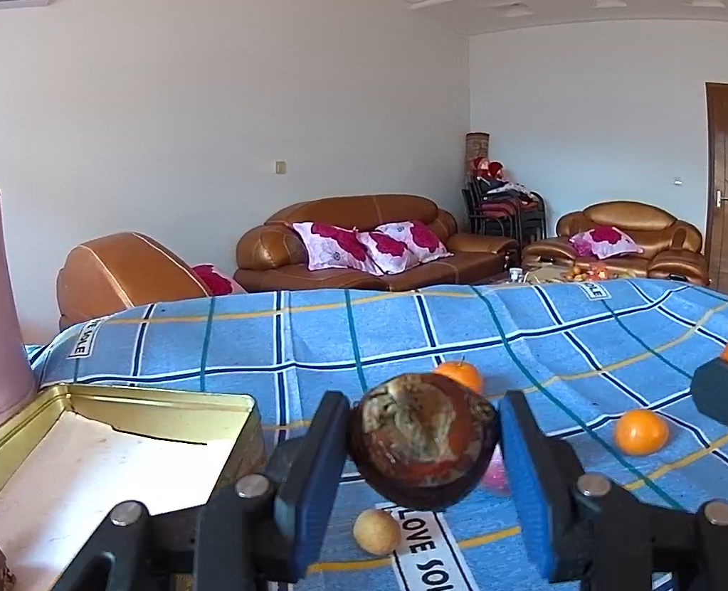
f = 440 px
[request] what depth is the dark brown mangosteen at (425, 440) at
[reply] 10.4 centimeters
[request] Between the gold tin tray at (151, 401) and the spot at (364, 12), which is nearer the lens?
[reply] The gold tin tray at (151, 401)
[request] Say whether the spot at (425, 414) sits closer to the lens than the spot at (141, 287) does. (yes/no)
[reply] Yes
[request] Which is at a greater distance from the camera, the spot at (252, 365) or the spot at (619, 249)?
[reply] The spot at (619, 249)
